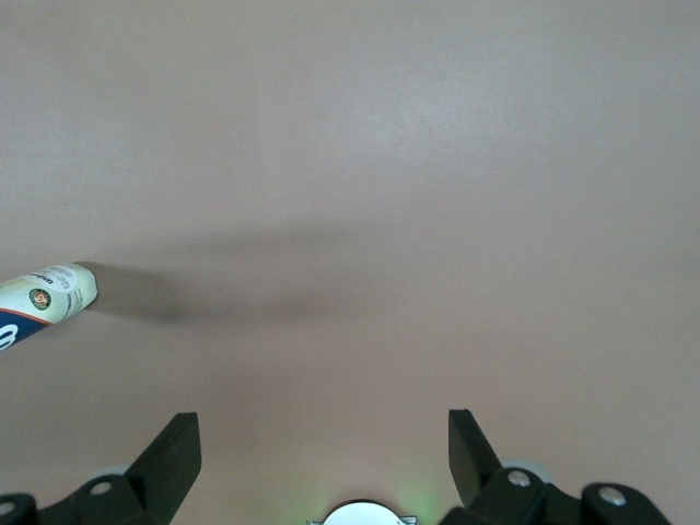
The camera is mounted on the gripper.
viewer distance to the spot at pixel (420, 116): 56.9 cm
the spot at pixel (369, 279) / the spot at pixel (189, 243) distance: 26.5 cm
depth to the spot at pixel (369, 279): 62.0 cm
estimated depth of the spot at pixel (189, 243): 61.2 cm
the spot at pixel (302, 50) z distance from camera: 55.3 cm
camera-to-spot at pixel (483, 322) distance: 63.3 cm
